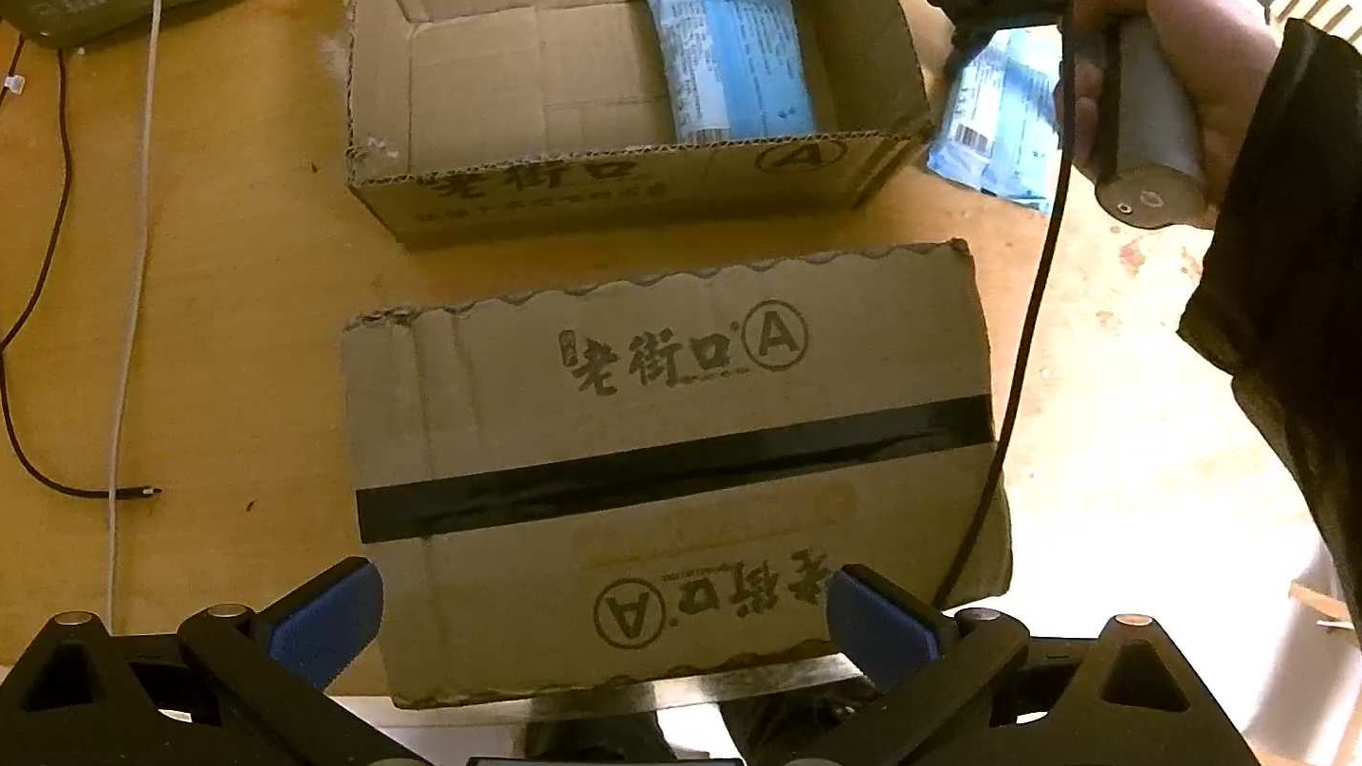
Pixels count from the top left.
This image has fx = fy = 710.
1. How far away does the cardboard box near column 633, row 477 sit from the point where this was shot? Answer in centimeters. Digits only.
22.0
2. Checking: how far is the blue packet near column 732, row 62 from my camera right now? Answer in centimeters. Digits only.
29.5
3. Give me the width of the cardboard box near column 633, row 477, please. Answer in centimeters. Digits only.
12.8
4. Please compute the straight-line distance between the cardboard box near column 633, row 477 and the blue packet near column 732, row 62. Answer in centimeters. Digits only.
20.2
